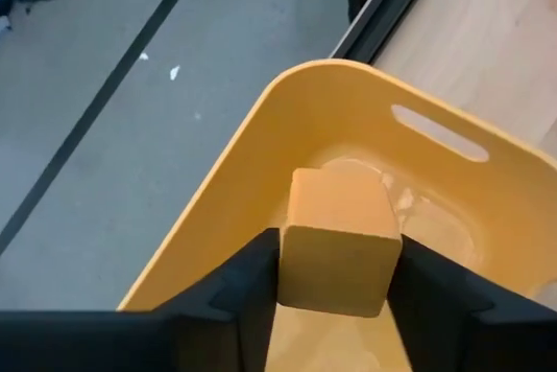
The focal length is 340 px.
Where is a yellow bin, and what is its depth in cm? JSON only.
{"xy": [547, 225], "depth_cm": 13.7}
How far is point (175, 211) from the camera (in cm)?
119.0
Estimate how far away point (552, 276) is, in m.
0.130
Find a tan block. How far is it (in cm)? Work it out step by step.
Pixel: (339, 245)
Opposite edges: (279, 233), (402, 246)
Size in the image = √((402 − 279)² + (246 − 233)²) = 124 px
Real size ≈ 3.0 cm
Depth = focal length × real size / size in the image = 340 × 3.0 / 124 = 8.2 cm
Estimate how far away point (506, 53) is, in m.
0.207
